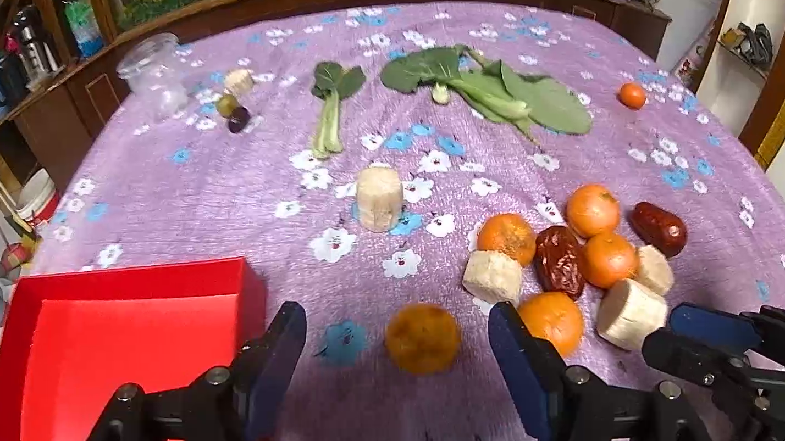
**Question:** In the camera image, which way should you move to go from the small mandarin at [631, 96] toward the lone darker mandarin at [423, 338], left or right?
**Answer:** left

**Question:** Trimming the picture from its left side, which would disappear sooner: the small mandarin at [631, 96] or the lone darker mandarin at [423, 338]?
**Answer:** the lone darker mandarin

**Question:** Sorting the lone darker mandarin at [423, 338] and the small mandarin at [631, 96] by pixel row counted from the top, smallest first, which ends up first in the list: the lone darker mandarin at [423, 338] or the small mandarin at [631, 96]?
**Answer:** the small mandarin

